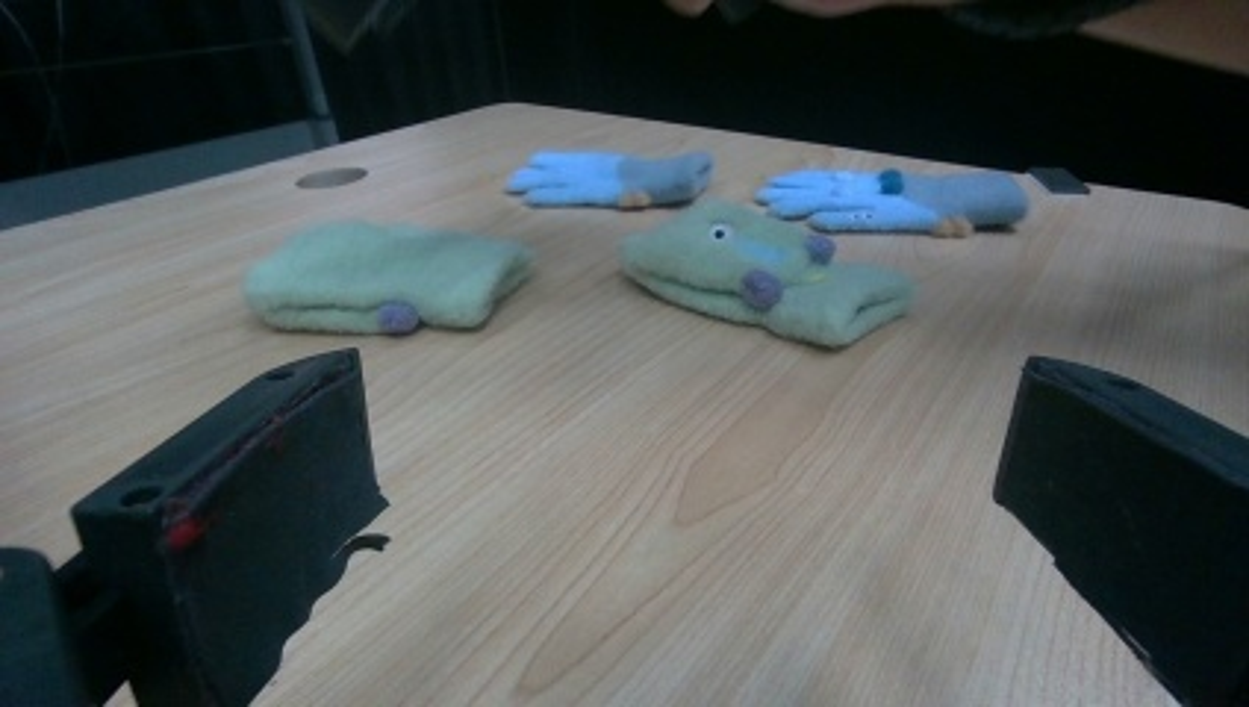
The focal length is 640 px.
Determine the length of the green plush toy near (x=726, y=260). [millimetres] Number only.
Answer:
112
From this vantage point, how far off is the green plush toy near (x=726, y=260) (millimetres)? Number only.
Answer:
265
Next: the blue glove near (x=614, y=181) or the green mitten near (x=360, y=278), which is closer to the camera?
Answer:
green mitten
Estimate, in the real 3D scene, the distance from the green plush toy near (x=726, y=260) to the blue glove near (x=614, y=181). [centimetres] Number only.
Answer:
15.7
